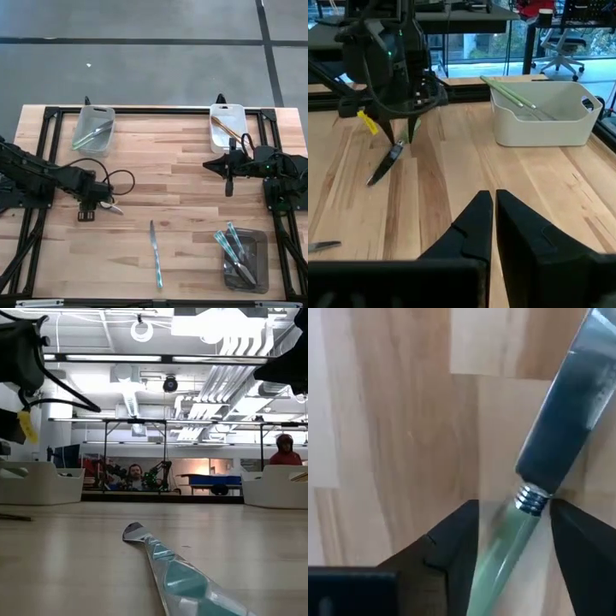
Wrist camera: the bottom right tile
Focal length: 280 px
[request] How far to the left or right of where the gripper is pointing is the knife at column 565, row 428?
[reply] 15 millimeters right
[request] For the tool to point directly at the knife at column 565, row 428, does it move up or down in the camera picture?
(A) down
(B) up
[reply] B
